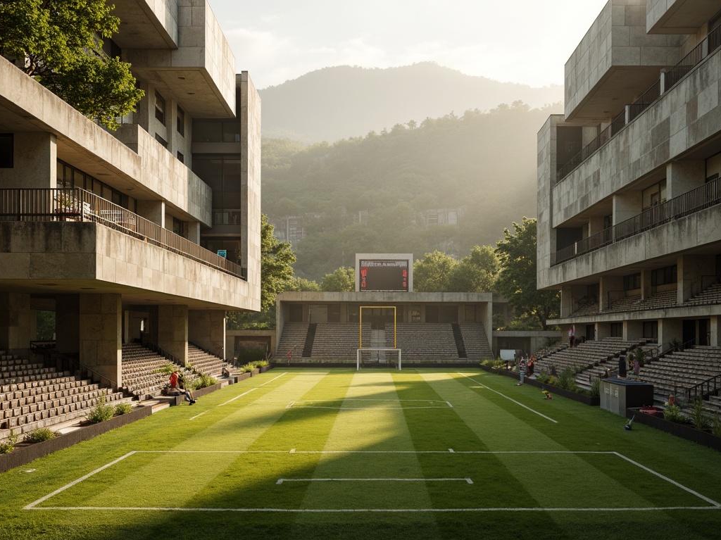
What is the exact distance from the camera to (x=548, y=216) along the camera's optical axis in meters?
56.3

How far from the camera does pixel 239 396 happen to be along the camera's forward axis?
113 ft

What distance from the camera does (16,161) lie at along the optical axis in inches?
886

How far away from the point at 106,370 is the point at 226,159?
82.2ft

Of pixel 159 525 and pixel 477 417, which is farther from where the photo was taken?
pixel 477 417

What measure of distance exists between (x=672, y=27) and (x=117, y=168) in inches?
1247

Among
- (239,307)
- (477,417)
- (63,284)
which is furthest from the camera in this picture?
(239,307)

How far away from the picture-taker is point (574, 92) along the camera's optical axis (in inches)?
1867

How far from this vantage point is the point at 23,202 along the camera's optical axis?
22150 mm

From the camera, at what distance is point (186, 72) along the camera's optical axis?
37.5 metres

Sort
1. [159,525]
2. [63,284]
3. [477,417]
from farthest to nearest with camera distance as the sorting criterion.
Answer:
[477,417]
[63,284]
[159,525]

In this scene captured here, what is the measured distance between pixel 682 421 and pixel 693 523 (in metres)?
11.1

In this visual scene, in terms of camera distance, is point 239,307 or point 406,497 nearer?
point 406,497

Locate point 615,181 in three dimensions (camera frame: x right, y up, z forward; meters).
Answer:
(17.28, 6.01, 40.52)

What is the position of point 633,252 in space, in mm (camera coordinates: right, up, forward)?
(16783, 1084, 36847)

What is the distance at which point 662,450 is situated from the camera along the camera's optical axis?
751 inches

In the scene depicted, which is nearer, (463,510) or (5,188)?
(463,510)

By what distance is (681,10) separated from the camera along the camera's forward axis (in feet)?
106

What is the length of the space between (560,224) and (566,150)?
7663 mm

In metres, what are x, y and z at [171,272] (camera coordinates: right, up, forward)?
(-9.41, -0.10, 29.84)

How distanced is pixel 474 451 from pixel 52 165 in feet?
61.0

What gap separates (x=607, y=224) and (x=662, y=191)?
37.2 ft

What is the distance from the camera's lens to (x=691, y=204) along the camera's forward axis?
31559 millimetres
